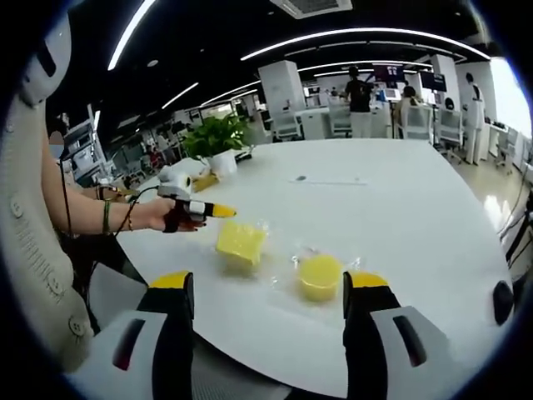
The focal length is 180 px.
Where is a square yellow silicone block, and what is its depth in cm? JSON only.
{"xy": [239, 243], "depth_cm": 33.6}
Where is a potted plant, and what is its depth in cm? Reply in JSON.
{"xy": [213, 141], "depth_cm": 75.6}
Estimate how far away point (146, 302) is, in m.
0.062
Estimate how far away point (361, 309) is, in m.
0.063
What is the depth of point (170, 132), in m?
5.059
